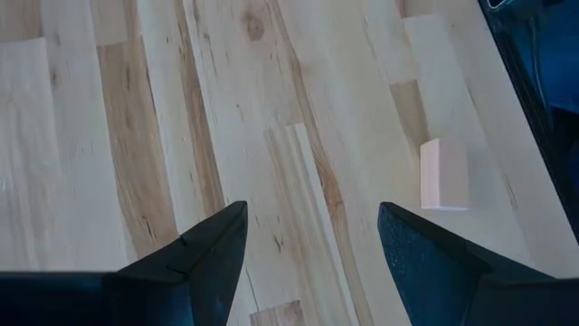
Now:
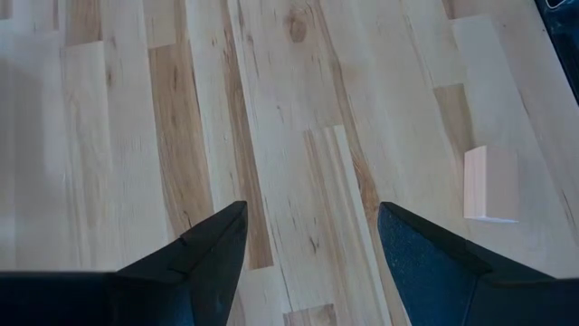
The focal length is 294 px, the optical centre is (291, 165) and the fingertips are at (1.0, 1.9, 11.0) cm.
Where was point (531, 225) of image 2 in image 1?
[480, 212]
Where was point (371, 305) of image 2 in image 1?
[336, 300]
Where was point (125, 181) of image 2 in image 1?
[75, 187]
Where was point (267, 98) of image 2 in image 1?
[226, 97]
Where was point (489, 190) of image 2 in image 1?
[443, 181]
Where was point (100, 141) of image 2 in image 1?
[46, 145]
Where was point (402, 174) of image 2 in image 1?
[362, 169]
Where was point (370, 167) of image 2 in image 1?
[331, 163]
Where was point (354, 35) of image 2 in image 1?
[311, 33]
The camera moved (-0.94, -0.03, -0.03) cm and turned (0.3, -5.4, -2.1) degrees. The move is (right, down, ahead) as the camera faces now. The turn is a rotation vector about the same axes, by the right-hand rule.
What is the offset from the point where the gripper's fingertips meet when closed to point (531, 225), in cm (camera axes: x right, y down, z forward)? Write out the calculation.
Same point in image 1: (480, 212)
Lens distortion: small
With the camera's turn undone = (480, 212) rotated by (-0.3, 5.4, 2.1) degrees = (520, 225)
Shift in x = 520 - 531 = -11 px
Pixels from centre = 520 - 291 = 229 px
Depth = (focal length * move right - pixels from centre * move ahead) / shift = (294 * (-0.94) - 229 * (-0.03)) / (-11) = (-276.36 - (-6.87)) / (-11) = -269.49 / (-11) = 24.5 cm
Right of the camera ≈ 20.3 cm
Down from the camera ≈ 5.1 cm
Offset = (right, down, depth) - fingertips = (20.3, 5.1, 24.5) - (1.0, 1.9, 11.0) = (19.3, 3.2, 13.5) cm
Between the fingers? no
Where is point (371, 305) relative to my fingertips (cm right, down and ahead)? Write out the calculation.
Same point in image 1: (336, 300)
Lens distortion: small
With the camera's turn undone = (336, 300) rotated by (-0.3, 5.4, 2.1) degrees = (360, 306)
Shift in x = 360 - 371 = -11 px
Pixels from centre = 360 - 291 = 69 px
Depth = (focal length * move right - pixels from centre * move ahead) / shift = (294 * (-0.94) - 69 * (-0.03)) / (-11) = (-276.36 - (-2.07)) / (-11) = -274.29 / (-11) = 24.9 cm
Right of the camera = (x - centre x) * depth / focal length = (371 - 291) * 24.9 / 294 = 6.8 cm
Down from the camera = (y - centre y) * depth / focal length = (305 - 165) * 24.9 / 294 = 11.9 cm
Offset = (right, down, depth) - fingertips = (6.8, 11.9, 24.9) - (1.0, 1.9, 11.0) = (5.8, 10.0, 13.9) cm
Between the fingers? no
